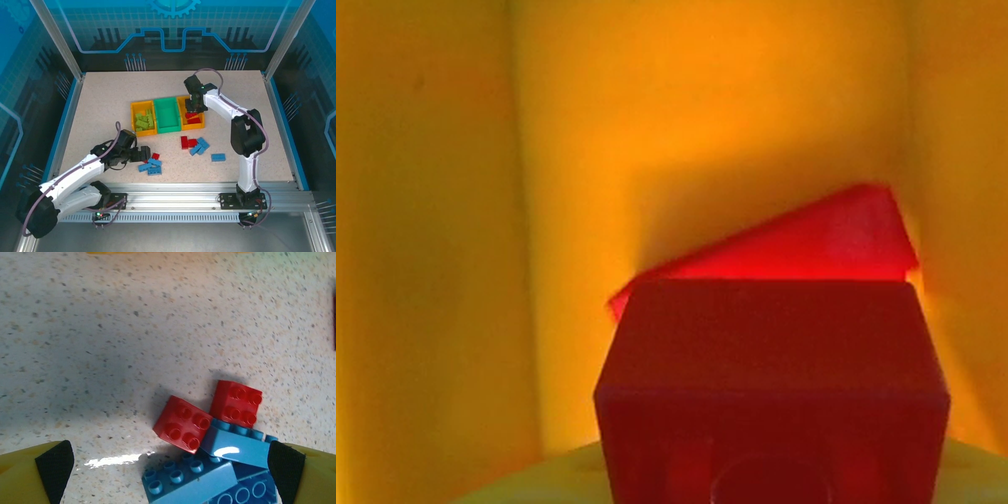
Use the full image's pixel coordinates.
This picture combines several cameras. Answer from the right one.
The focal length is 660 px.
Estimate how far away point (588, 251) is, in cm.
16.6
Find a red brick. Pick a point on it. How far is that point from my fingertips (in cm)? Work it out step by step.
Where the fingertips would meet: at (775, 466), depth ~ 9.3 cm
Red brick: at (773, 401), depth ~ 5.7 cm
Ahead = object depth - fingertip depth = 5.7 - 9.3 = -3.6 cm
Right of the fingertips ~ -0.1 cm
Down from the fingertips ~ -1.9 cm
Straight-line distance = sqrt(ahead**2 + right**2 + down**2) = sqrt((-3.6)**2 + (-0.1)**2 + (-1.9)**2) = 4.1 cm
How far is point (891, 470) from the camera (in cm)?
6.0
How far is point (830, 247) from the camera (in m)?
0.14
